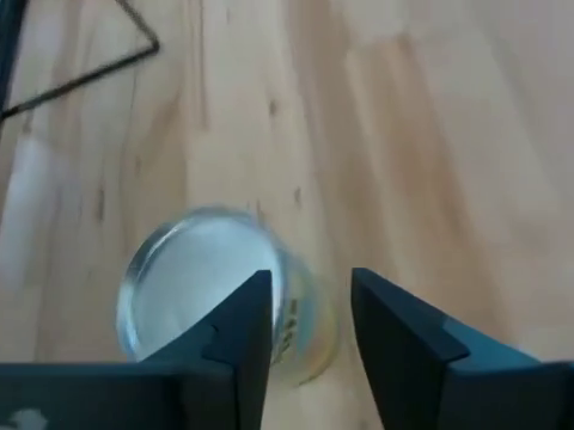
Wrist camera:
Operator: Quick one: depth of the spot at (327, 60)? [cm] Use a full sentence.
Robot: From where the picture was taken, the spot at (327, 60) is about 28.4cm away.
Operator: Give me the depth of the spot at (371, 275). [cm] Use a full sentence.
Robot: The spot at (371, 275) has a depth from the camera of 10.3cm.
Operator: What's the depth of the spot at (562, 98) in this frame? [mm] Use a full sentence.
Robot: The depth of the spot at (562, 98) is 221mm.
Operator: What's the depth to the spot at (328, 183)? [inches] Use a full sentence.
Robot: The camera sees the spot at (328, 183) at a depth of 9.8in.
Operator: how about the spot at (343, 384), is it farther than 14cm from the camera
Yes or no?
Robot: Yes
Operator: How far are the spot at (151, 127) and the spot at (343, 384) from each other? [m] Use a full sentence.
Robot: The Euclidean distance from the spot at (151, 127) to the spot at (343, 384) measures 0.245m.
